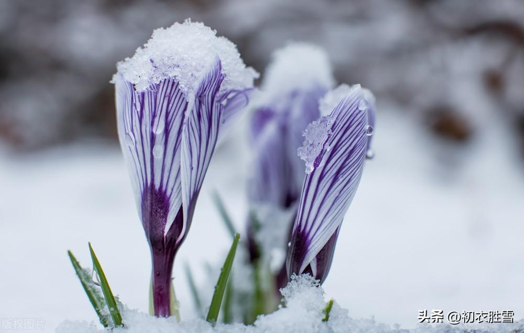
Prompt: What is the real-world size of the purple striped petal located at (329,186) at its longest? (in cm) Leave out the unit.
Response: 4.5

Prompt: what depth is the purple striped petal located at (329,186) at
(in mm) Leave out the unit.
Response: 177

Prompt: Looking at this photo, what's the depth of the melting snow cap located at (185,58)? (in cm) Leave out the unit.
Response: 17.4

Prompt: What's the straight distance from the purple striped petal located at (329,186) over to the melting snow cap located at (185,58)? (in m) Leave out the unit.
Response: 0.045

